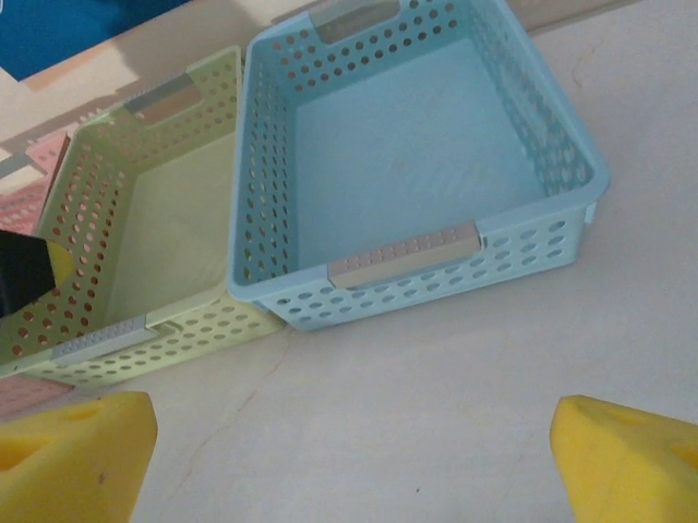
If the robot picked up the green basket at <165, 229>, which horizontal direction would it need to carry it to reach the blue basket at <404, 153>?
right
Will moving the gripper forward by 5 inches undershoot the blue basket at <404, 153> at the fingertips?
yes
